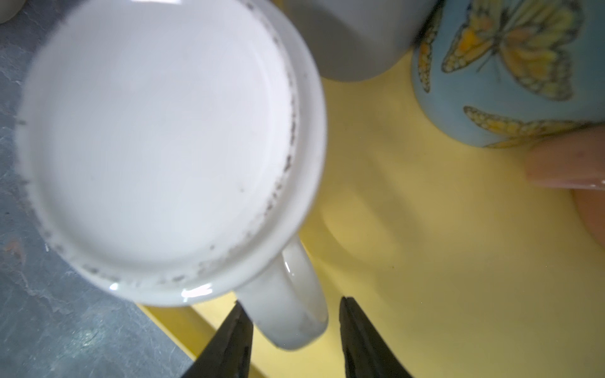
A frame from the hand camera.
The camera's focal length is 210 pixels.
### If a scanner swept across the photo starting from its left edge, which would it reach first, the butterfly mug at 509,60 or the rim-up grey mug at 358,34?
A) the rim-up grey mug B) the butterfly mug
A

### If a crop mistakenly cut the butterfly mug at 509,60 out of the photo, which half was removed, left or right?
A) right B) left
A

